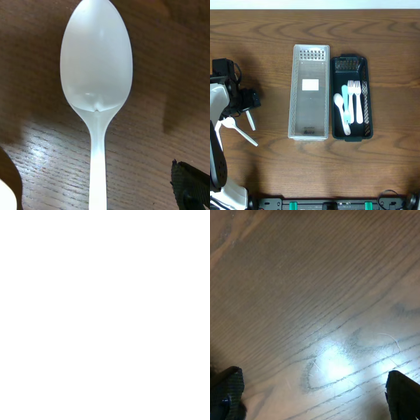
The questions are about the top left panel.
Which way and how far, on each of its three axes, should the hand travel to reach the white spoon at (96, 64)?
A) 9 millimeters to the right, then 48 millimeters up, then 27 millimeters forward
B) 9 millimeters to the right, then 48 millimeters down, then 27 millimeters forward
A
